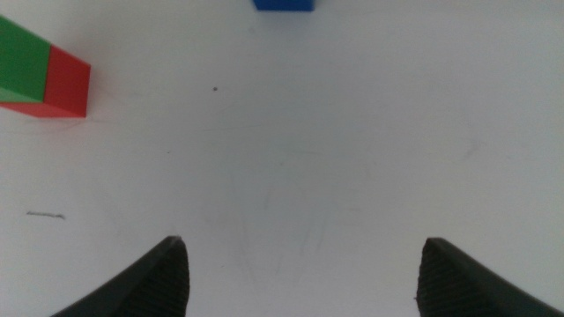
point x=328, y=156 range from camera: 12.5 in
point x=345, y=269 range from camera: 11.9 in
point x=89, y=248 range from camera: 13.3 in
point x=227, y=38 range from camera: 13.7 in
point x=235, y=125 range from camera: 13.1 in
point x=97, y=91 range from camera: 14.1 in
